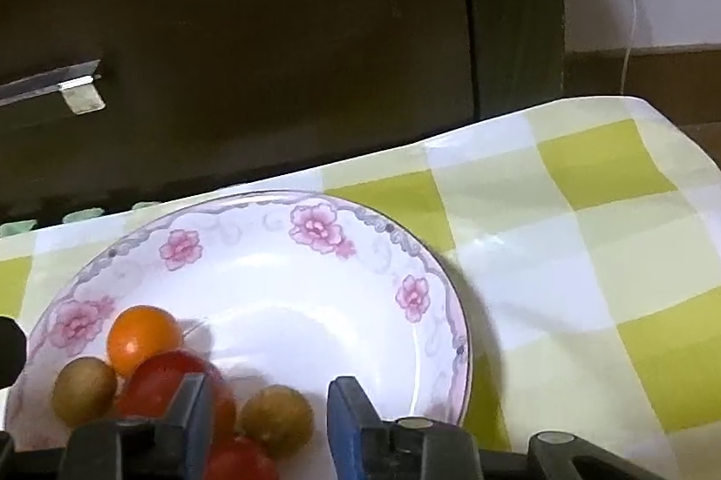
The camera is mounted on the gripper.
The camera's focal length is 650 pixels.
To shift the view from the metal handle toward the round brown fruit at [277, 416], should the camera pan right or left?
Right.

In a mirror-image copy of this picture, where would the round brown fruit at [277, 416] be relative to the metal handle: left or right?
Left.

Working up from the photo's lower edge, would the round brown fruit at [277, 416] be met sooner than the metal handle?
Yes.

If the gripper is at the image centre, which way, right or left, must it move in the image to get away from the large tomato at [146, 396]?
Right.

